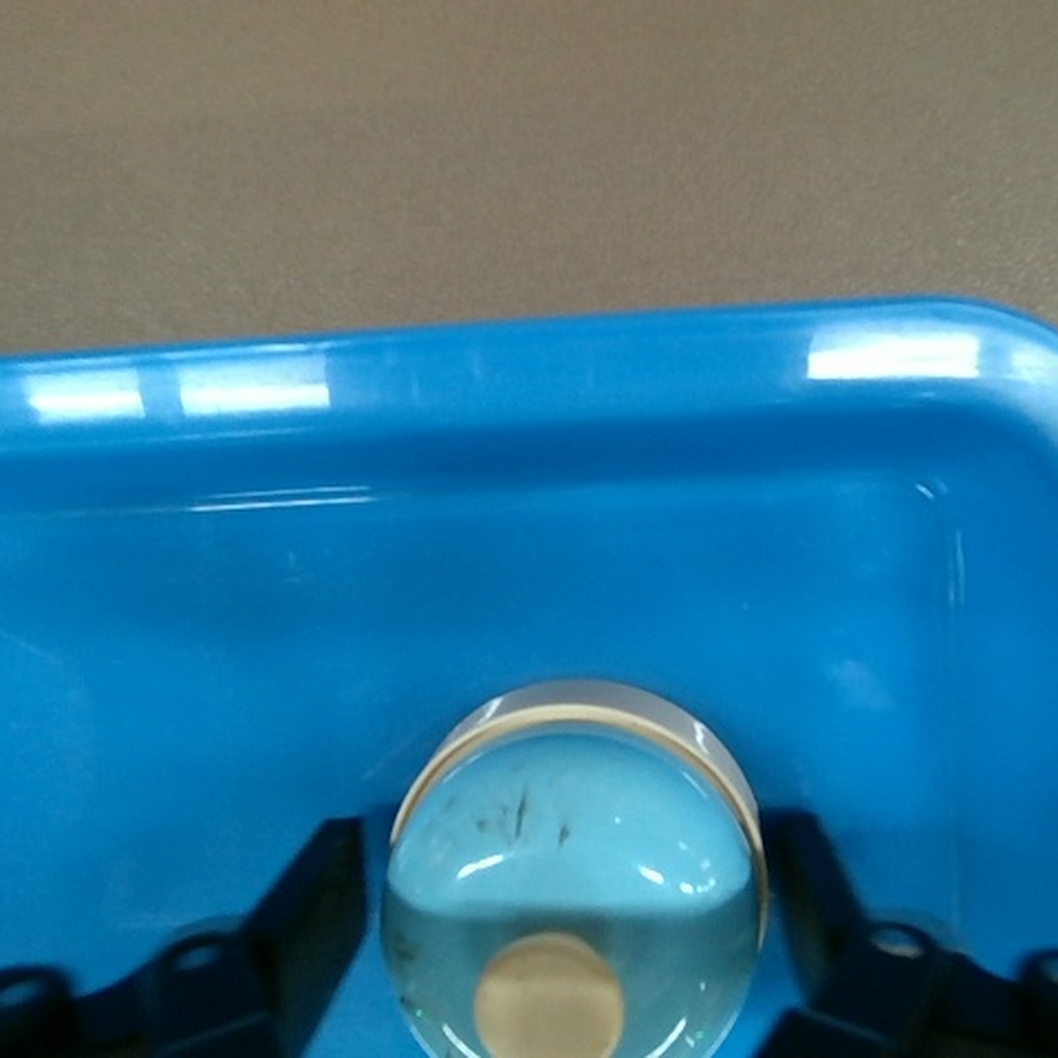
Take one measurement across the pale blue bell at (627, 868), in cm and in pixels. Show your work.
Physical size ≈ 5.8 cm
Endpoints: (389, 868), (765, 868)
Size in pixels = 765 - 389 = 376 px
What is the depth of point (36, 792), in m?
0.159
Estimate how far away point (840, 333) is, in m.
0.111
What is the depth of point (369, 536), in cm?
15.0
